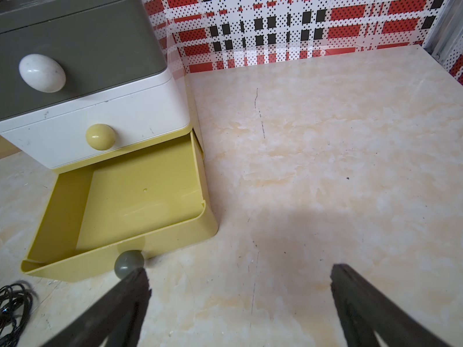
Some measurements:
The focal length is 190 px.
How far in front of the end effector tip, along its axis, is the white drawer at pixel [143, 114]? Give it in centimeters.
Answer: 17.5 centimeters or so.
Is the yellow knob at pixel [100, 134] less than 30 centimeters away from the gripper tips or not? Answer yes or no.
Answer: Yes.
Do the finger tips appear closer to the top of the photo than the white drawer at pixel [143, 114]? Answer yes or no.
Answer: No.
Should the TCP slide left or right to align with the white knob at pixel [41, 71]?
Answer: Left, as far as I can tell.
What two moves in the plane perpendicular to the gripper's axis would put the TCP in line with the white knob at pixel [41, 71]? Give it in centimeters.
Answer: To center the white knob at pixel [41, 71] on the tool axis, the gripper moves 16.9 centimeters left and 8.4 centimeters up.
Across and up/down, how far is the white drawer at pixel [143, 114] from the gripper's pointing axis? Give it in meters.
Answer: It's 0.118 meters left and 0.039 meters up in the gripper's frame.
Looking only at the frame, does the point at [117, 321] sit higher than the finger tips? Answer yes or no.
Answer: No.
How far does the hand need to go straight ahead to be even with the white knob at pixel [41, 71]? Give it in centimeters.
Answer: Around 11.8 centimeters forward.
